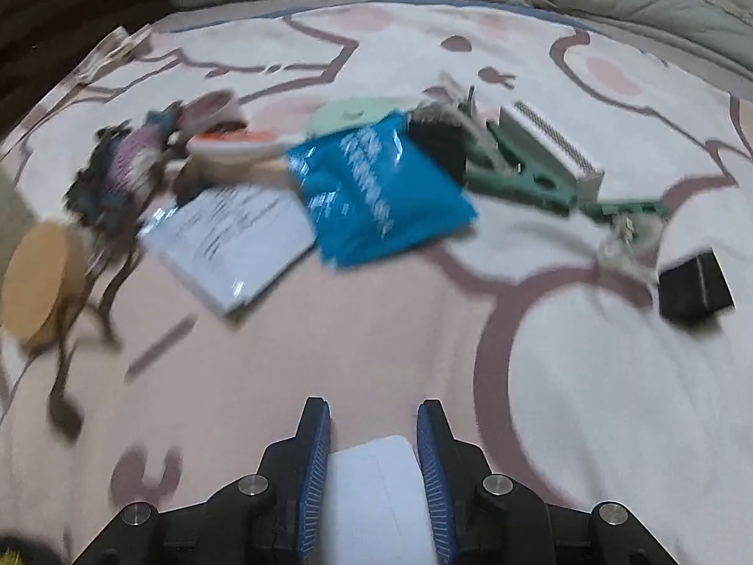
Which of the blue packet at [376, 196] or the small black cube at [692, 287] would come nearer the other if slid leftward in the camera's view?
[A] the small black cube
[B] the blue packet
A
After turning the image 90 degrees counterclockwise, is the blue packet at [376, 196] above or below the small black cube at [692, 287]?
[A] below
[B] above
A
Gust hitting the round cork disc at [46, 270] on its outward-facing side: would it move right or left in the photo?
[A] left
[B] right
B
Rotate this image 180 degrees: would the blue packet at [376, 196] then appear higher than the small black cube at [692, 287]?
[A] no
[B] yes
A
